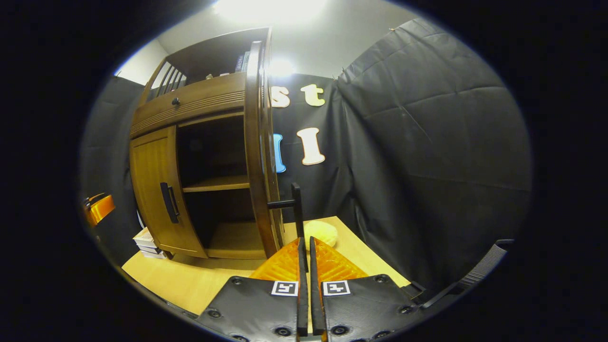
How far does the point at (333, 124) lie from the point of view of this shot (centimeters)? The camera sees the point at (333, 124) at a depth of 126 cm.
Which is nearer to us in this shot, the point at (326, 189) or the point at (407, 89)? Comparing the point at (326, 189) with the point at (407, 89), the nearer to the camera is the point at (407, 89).
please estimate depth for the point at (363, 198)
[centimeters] The scene depth at the point at (363, 198) is 100 cm.
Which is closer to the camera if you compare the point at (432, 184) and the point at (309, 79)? In the depth comparison of the point at (432, 184) and the point at (309, 79), the closer one is the point at (432, 184).
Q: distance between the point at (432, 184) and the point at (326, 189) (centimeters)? The straight-line distance between the point at (432, 184) and the point at (326, 189) is 88 cm.
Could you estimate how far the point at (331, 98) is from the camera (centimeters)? Relative to the camera, the point at (331, 98) sits at a depth of 127 cm.
